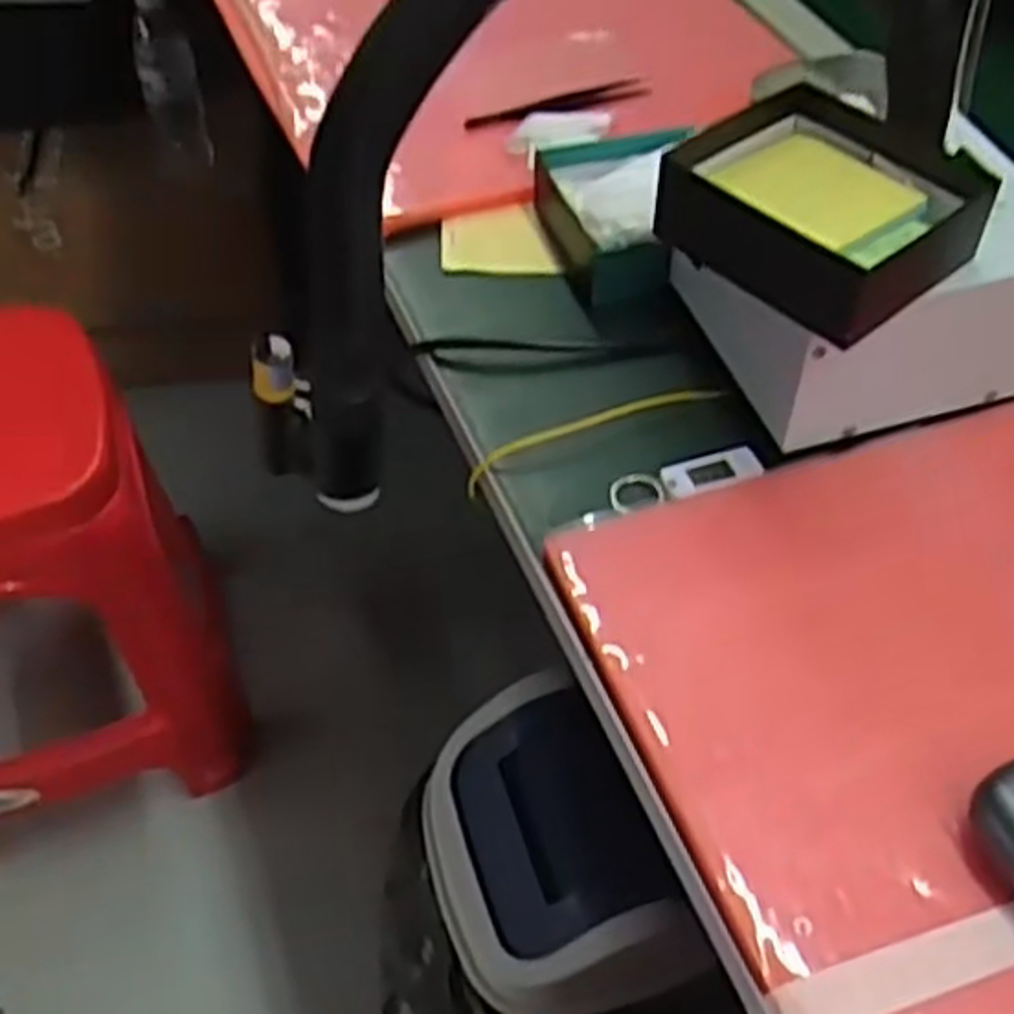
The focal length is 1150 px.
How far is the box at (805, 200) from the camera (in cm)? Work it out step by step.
Edge pixels: (695, 135), (946, 279)
Actual size ≈ 12.3 cm
Size in the image = √((946 − 695)² + (279 − 135)²) = 289 px
Distance = focal length × actual size ÷ size in the image = 1150 × 12.3 ÷ 289 = 48.9 cm
